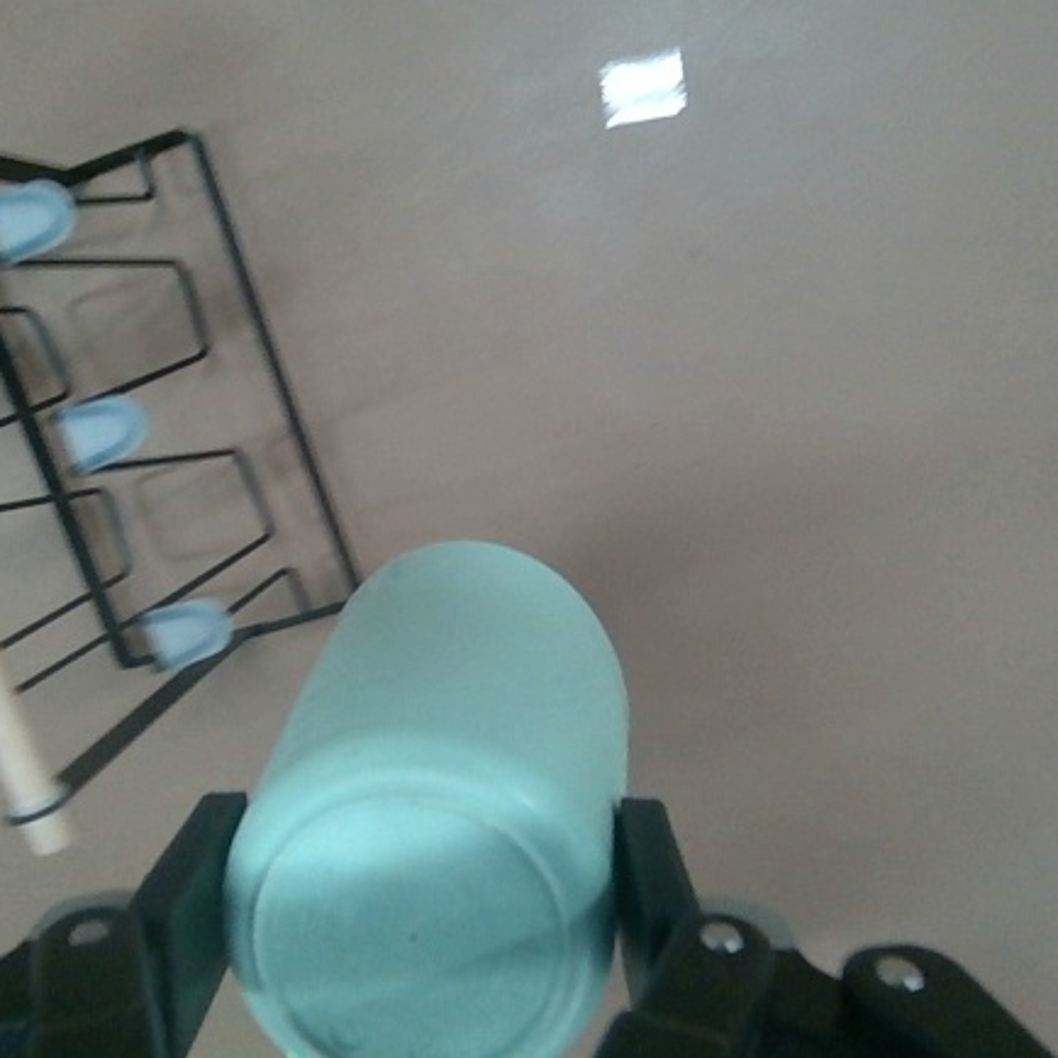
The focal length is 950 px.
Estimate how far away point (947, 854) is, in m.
0.448
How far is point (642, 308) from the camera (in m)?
0.411
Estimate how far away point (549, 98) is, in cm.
39.7
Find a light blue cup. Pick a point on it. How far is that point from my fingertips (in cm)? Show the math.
Where the fingertips would meet: at (438, 842), depth ≈ 16.4 cm
Light blue cup: at (422, 915), depth ≈ 12.6 cm
Forward = object depth - fingertip depth = 12.6 - 16.4 = -3.8 cm
Right of the fingertips ≈ 0.0 cm
Down from the fingertips ≈ -0.4 cm
Distance = √(forward² + right² + down²) = √((-3.8)² + 0.0² + (-0.4)²) = 3.8 cm
